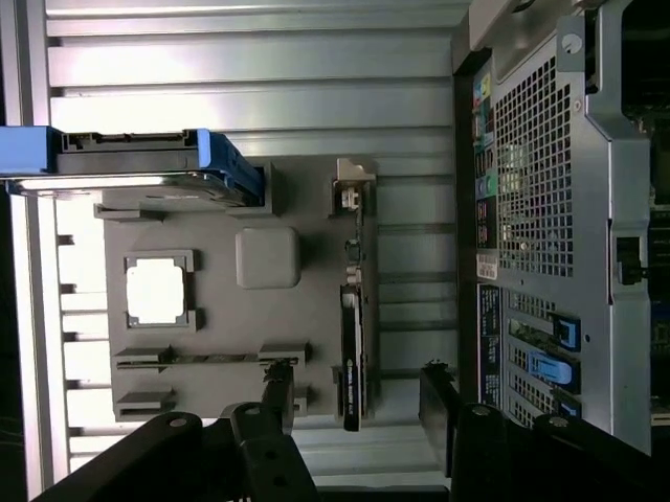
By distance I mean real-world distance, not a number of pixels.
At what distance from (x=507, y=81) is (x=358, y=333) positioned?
183 mm

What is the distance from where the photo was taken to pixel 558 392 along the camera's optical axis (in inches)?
8.18

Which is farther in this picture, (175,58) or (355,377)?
(175,58)

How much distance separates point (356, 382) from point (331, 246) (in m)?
0.11

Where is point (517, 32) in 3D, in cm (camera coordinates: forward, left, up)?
(26.7, -12.0, 14.6)

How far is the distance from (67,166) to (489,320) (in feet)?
0.95

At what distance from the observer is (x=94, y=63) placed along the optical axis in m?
0.33

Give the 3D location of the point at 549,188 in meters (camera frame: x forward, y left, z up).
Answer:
(0.216, -0.113, 0.036)

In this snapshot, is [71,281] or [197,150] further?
[71,281]

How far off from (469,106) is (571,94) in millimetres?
131

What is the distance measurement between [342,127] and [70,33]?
0.766 feet

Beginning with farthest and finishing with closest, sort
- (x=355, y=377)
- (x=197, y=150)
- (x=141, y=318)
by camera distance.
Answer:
(x=141, y=318)
(x=355, y=377)
(x=197, y=150)

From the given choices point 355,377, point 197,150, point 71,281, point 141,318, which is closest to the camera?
point 197,150

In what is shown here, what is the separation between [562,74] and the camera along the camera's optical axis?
0.641 feet

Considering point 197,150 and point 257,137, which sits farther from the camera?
point 257,137

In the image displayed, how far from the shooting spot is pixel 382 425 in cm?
34.1

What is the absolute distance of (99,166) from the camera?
179mm

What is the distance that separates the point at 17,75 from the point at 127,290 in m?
0.20

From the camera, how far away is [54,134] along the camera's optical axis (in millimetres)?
179

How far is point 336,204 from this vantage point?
29.6 cm

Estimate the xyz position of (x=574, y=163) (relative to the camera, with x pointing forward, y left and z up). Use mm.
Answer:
(189, -111, 43)

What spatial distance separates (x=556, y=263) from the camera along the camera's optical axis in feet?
0.69

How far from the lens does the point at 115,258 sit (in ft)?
1.07
